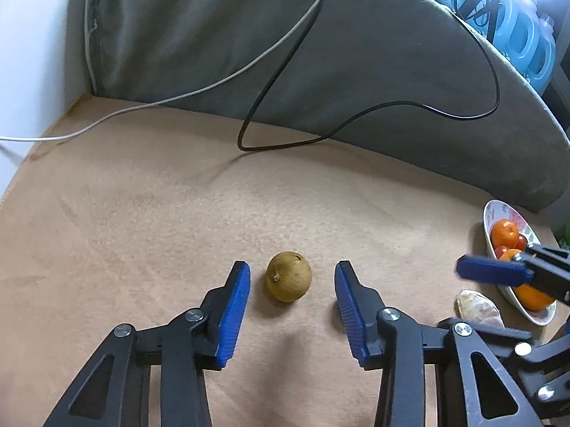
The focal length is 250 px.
Which has more distance from the camera: the grey sofa cushion or the tan cloth?
Answer: the grey sofa cushion
Does the brown round fruit seen at [289, 271] fit in 50 mm of space side to side? (yes/no)
Answer: yes
